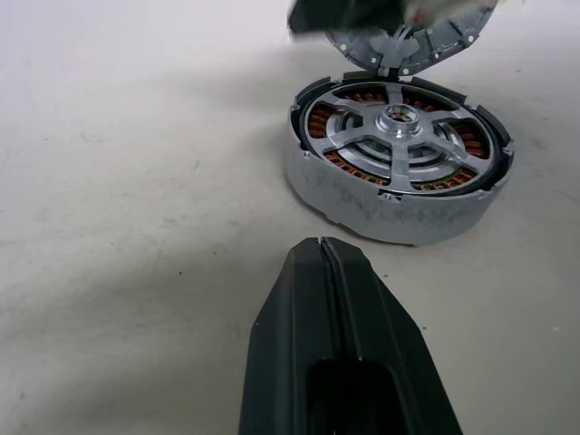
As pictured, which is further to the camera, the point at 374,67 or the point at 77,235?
the point at 374,67

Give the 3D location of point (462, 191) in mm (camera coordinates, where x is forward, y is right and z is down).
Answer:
(127, 62, -10)

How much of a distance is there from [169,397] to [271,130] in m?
0.132

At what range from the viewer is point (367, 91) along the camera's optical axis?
0.556 feet

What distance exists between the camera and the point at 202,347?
10.7 centimetres

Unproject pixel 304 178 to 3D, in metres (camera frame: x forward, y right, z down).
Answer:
(0.142, 0.006, -0.016)

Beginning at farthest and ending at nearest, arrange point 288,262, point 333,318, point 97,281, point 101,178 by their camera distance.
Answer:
1. point 101,178
2. point 97,281
3. point 288,262
4. point 333,318

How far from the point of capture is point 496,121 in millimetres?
157

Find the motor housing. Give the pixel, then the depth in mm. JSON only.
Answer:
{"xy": [399, 196], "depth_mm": 123}

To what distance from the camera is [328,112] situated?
0.515 ft

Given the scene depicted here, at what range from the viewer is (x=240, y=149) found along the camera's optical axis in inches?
6.84

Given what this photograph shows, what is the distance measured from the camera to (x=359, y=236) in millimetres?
141

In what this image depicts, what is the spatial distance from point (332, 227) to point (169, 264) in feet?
0.206

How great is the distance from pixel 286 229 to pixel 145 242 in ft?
0.175

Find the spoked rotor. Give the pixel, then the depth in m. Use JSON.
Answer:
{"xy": [397, 126], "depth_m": 0.143}

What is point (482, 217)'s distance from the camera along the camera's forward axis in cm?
15.2

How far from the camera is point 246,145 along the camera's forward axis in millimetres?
176

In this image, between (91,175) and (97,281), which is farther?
(91,175)

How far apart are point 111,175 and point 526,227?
0.180 meters
